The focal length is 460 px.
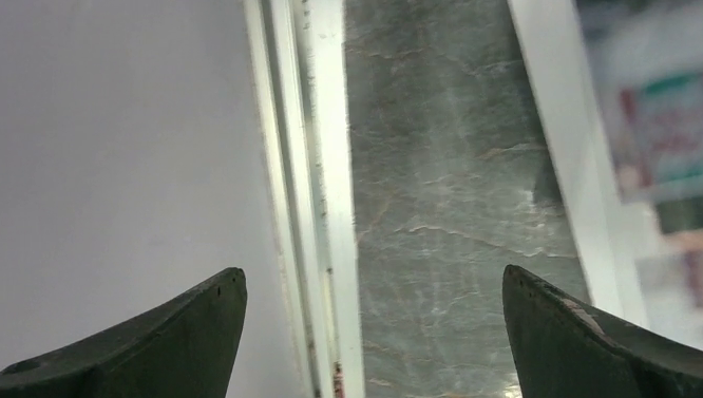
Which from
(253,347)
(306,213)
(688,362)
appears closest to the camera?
(688,362)

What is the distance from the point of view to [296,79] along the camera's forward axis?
21.7 cm

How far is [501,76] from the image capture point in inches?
5.95

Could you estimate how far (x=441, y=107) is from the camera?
166mm

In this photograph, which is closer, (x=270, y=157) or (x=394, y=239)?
(x=394, y=239)

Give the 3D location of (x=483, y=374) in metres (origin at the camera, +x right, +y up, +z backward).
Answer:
(0.063, -0.083, -0.210)

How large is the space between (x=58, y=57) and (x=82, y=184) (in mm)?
47

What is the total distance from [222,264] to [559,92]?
19.9 cm

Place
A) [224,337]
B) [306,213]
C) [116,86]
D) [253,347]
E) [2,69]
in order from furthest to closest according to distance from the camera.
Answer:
[253,347], [306,213], [116,86], [2,69], [224,337]

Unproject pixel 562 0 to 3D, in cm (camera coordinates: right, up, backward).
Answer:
(6.3, 5.9, -13.4)

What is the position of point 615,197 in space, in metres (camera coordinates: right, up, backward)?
(0.089, 0.000, -0.148)

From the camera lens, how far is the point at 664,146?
135mm

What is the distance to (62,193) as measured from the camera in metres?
0.179

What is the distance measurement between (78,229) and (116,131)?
42 millimetres

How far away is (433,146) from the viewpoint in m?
0.174

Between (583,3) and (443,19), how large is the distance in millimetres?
43

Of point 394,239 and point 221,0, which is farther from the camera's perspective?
point 221,0

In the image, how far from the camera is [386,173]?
18.9cm

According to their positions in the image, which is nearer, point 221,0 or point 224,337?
point 224,337

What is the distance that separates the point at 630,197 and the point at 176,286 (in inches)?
8.19

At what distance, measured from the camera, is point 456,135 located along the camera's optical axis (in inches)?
6.60

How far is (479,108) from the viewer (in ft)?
0.522
